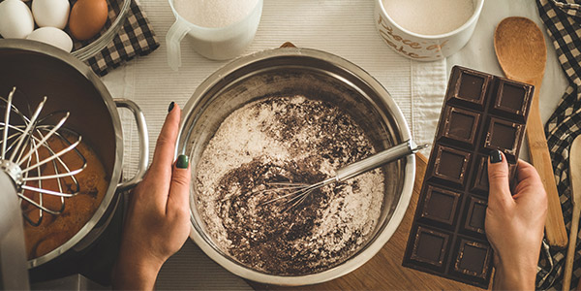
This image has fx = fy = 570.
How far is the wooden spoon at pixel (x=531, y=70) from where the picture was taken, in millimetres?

801

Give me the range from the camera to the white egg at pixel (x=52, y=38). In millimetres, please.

713

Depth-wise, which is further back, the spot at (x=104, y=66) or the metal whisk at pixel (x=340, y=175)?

spot at (x=104, y=66)

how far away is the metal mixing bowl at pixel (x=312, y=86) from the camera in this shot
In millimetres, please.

725

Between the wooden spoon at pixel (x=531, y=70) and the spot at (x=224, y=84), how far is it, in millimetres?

430

